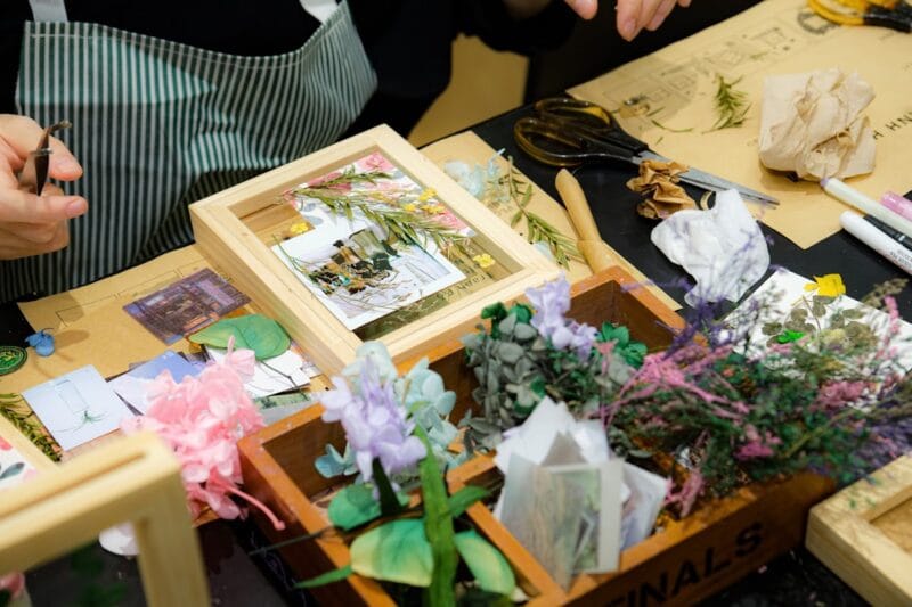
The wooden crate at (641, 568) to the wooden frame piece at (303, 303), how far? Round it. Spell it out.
twenty-nine centimetres
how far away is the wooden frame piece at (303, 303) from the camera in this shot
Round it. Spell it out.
one hundred one centimetres
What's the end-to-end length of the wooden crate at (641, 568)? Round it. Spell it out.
thirty-two centimetres
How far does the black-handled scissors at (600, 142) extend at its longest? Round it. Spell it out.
twenty centimetres
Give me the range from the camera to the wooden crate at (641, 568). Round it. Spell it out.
eighty-five centimetres
